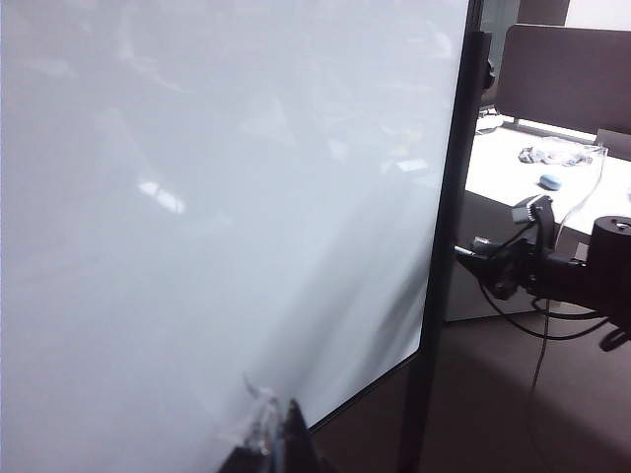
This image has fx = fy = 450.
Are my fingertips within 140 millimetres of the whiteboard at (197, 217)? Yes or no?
no
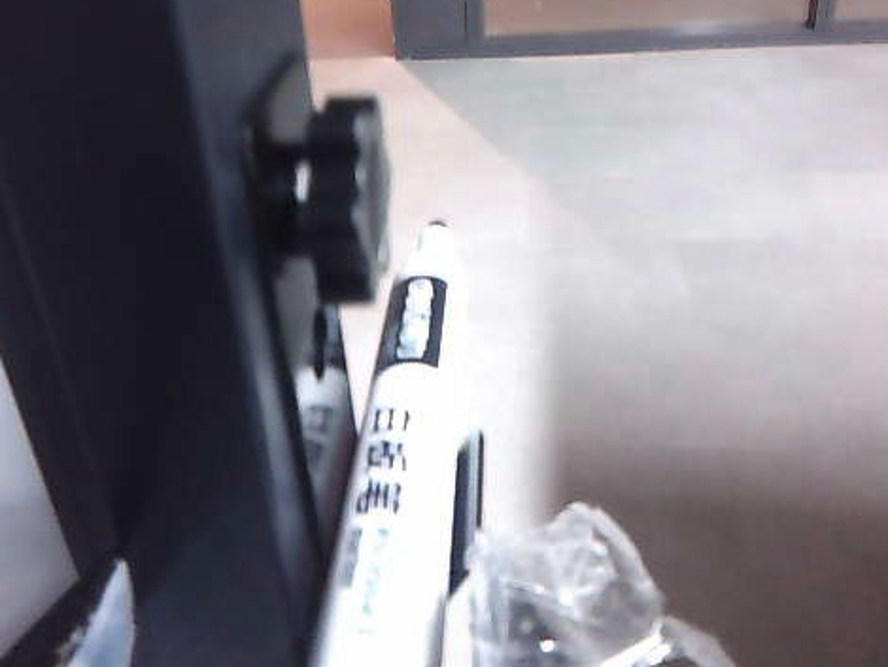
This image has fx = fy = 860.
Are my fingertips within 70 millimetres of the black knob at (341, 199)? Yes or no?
yes
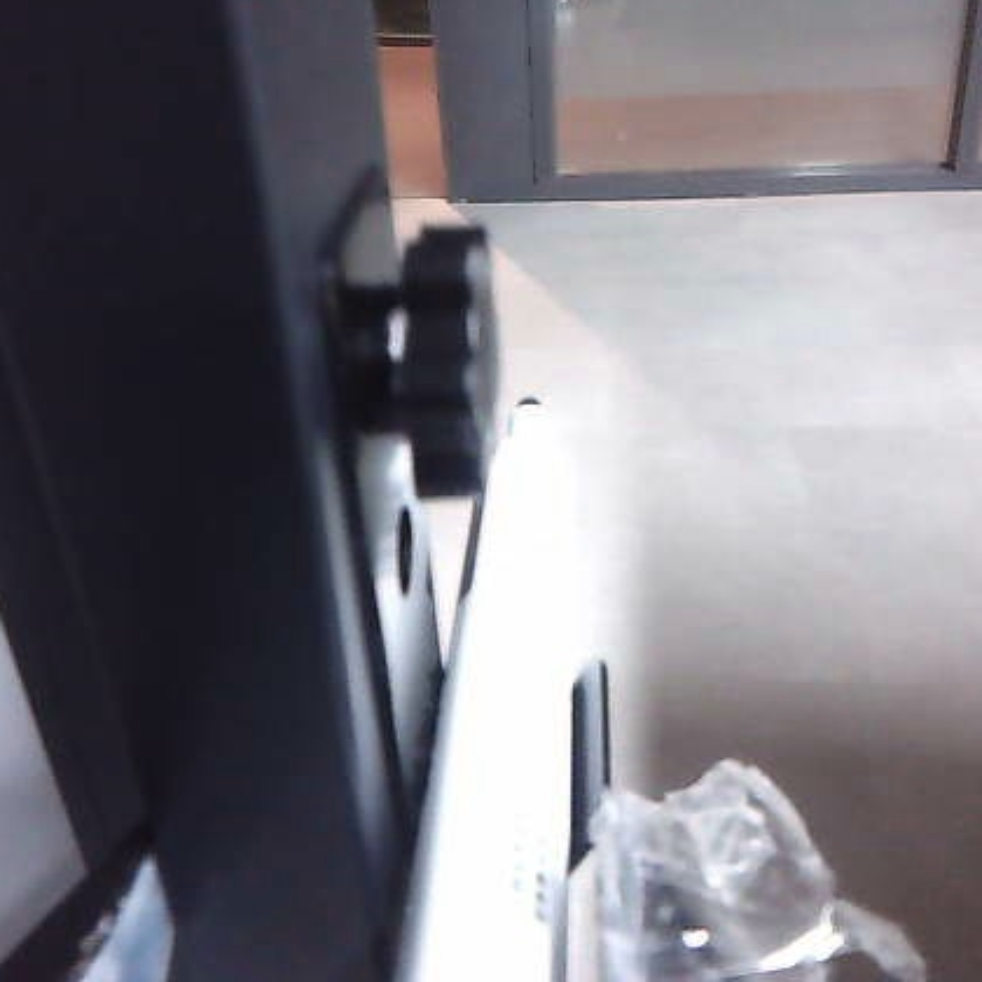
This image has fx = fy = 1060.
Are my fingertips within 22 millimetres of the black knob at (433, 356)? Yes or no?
no
